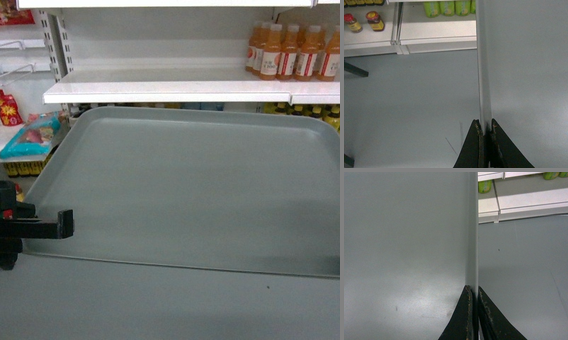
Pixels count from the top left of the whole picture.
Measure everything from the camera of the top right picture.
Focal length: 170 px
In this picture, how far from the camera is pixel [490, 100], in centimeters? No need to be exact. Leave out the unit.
13

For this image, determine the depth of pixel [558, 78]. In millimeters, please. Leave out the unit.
109

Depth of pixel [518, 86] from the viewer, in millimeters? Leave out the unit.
109

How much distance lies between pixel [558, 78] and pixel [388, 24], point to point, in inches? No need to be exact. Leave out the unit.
46

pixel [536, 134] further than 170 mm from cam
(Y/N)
N.

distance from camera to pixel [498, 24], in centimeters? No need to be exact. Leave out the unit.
14

